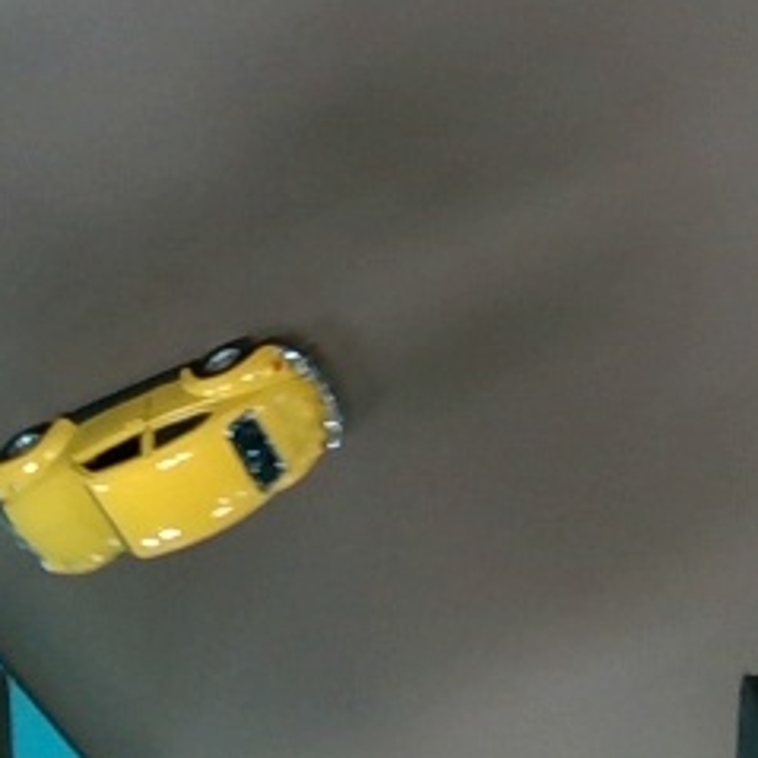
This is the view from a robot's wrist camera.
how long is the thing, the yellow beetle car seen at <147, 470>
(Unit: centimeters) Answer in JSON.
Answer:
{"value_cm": 10.7}
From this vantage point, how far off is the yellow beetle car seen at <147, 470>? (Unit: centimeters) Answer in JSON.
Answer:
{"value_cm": 36.1}
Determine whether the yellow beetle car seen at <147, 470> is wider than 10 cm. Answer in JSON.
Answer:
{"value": false}
